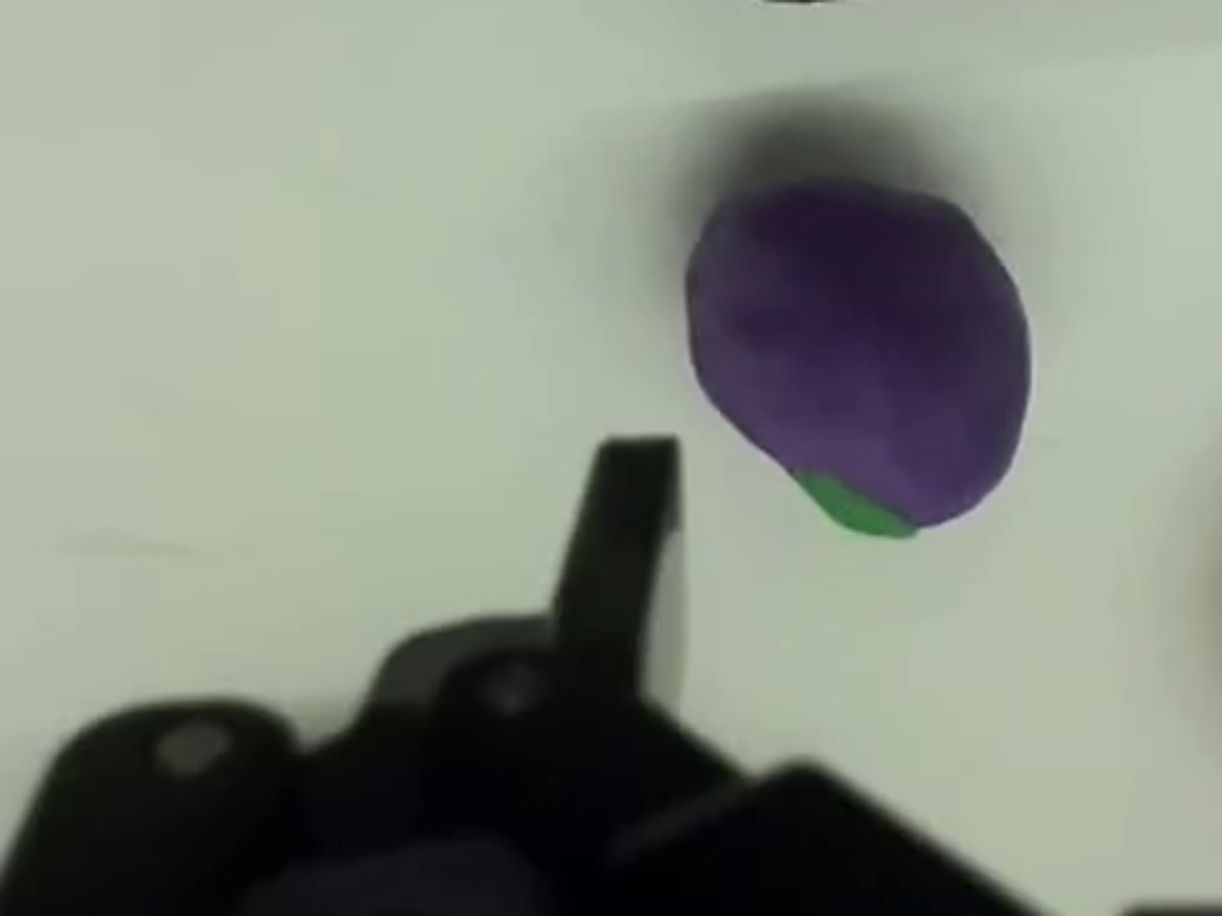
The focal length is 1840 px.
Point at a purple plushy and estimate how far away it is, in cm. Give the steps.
Location: (861, 355)
Endpoints: (697, 369), (1027, 343)
Apparent size = √((1027 − 697)² + (369 − 343)²) = 331 px
Real size ≈ 7.0 cm
Depth = focal length × real size / apparent size = 1840 × 7.0 / 331 = 38.9 cm
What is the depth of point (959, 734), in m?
0.499
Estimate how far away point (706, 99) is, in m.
0.415
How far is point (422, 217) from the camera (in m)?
0.420
